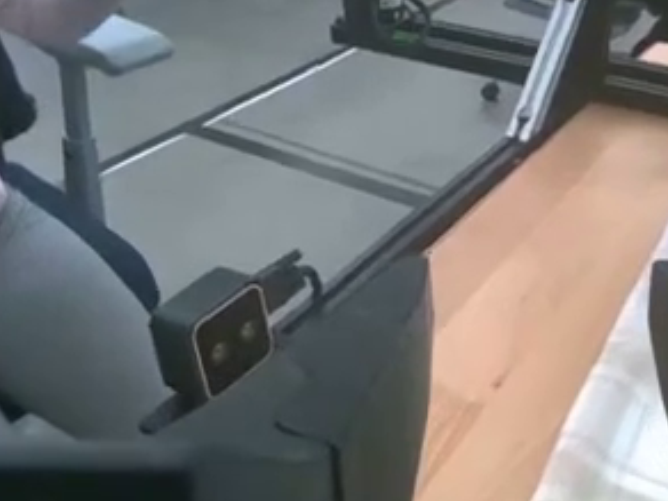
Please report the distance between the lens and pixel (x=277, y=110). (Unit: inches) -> 108.3 inches.
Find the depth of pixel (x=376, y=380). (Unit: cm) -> 7.4 centimeters.
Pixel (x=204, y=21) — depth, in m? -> 3.663 meters.
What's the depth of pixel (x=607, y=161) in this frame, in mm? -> 542 millimeters.
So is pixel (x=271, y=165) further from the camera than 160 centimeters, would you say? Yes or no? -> Yes.
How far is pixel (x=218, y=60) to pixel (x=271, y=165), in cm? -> 104.1 centimeters.
